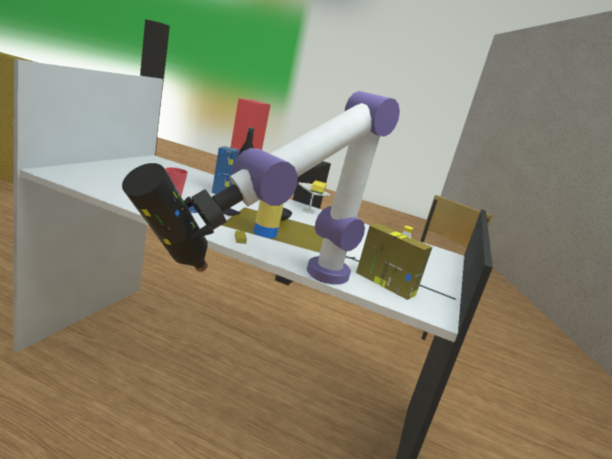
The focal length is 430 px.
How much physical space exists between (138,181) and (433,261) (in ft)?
4.088

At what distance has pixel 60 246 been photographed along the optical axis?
6.461 ft

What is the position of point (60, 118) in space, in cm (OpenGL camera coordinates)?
(-100.1, 45.2, -176.3)

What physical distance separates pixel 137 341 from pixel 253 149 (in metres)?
1.570

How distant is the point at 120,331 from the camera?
7.320 feet

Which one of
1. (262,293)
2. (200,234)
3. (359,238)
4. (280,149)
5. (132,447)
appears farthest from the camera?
(262,293)

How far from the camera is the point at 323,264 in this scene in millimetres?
1335

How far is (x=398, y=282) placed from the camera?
4.419 feet

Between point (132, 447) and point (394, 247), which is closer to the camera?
point (394, 247)

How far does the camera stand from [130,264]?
8.134ft

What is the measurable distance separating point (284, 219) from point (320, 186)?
246mm

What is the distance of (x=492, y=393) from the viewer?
2.440 metres

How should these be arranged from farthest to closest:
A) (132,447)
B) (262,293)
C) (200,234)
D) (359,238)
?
(262,293) → (132,447) → (359,238) → (200,234)

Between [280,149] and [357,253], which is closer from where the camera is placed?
[280,149]

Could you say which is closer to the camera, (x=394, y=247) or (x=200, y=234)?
(x=200, y=234)

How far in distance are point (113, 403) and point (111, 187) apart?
889mm

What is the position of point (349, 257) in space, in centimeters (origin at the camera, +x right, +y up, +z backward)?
(15.6, -10.0, -155.2)

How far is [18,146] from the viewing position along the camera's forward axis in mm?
1634

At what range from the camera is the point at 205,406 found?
187.7 cm

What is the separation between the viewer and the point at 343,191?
126.1 centimetres

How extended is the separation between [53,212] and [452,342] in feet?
5.547

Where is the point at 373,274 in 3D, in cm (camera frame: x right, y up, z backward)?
(22.0, -14.6, -140.1)

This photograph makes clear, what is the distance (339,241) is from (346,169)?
0.689 feet
